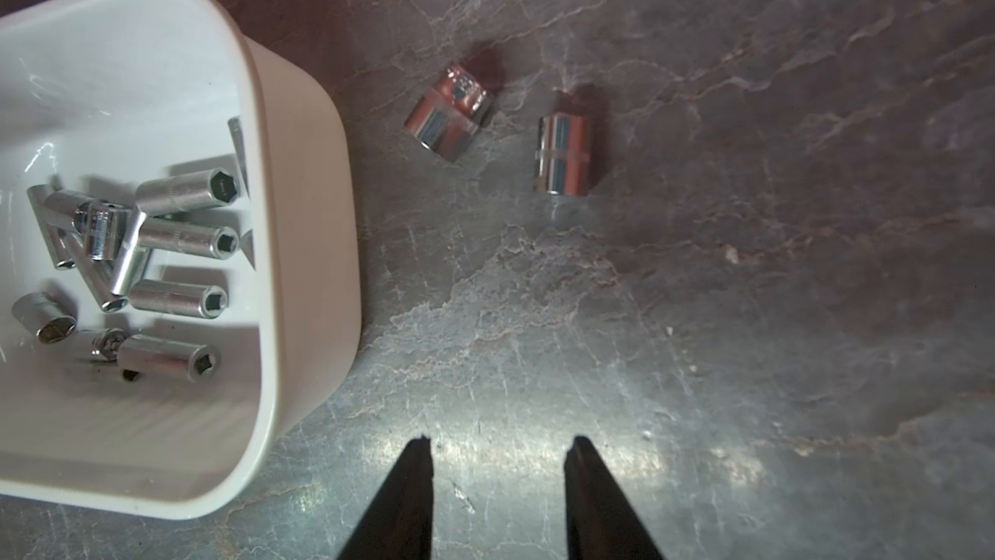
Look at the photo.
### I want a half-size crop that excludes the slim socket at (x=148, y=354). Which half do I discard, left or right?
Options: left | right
left

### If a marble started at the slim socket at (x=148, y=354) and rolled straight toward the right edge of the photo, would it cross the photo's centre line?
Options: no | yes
yes

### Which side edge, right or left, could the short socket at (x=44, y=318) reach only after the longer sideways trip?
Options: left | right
right

